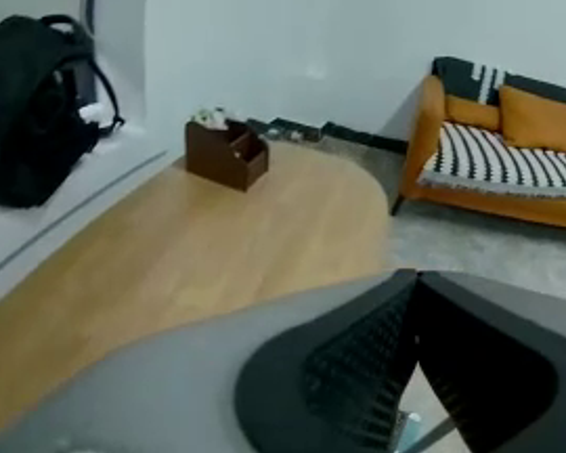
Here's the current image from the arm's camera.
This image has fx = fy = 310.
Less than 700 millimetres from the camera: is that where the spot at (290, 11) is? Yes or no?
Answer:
No.
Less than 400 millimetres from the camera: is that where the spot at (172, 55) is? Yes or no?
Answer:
No.
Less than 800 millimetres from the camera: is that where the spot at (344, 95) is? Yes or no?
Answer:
No.
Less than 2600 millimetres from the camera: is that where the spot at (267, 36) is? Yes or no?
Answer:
Yes.
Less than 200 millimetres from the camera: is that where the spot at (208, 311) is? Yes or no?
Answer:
No.
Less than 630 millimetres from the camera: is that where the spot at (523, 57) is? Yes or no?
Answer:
No.
